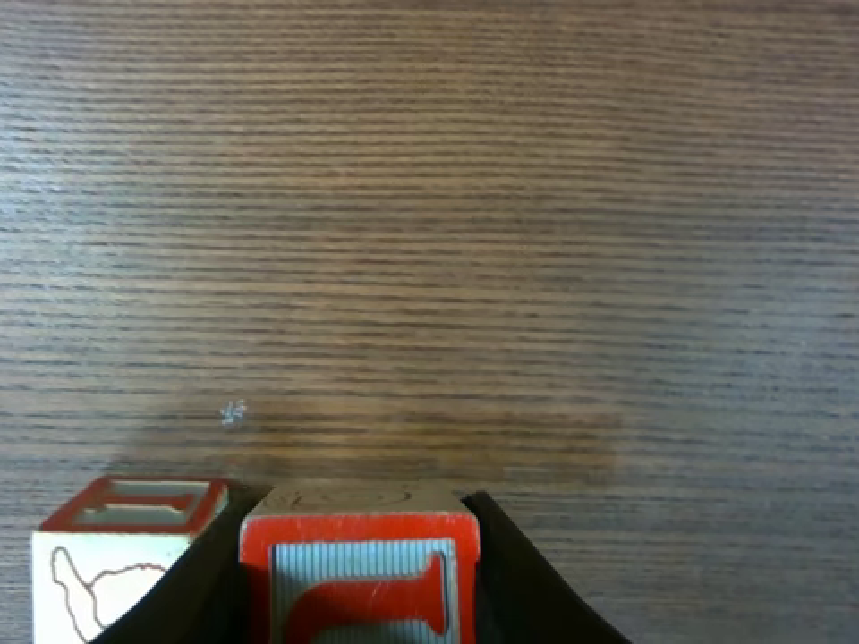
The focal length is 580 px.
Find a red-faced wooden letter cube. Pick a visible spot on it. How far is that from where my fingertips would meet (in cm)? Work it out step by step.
Where the fingertips would meet: at (355, 529), depth ≈ 9.5 cm
Red-faced wooden letter cube: at (358, 555), depth ≈ 7.1 cm
Ahead = object depth - fingertip depth = 7.1 - 9.5 = -2.4 cm
Right of the fingertips ≈ 0.1 cm
Down from the fingertips ≈ -0.5 cm
Straight-line distance = √(ahead² + right² + down²) = √((-2.4)² + 0.1² + (-0.5)²) = 2.5 cm
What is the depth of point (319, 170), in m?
0.128
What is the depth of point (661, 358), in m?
0.132
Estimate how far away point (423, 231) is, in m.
0.129
